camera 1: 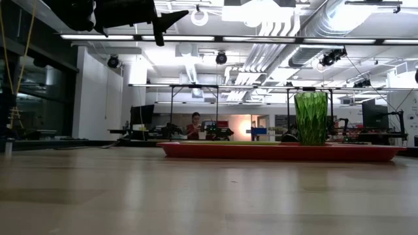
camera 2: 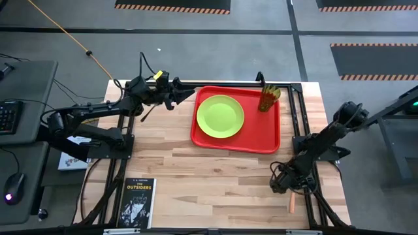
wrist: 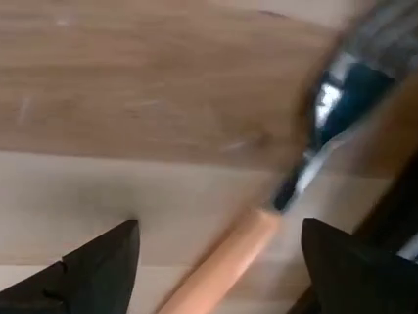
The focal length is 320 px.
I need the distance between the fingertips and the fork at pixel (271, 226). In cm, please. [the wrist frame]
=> The fingertips are 2.0 cm from the fork at pixel (271, 226).
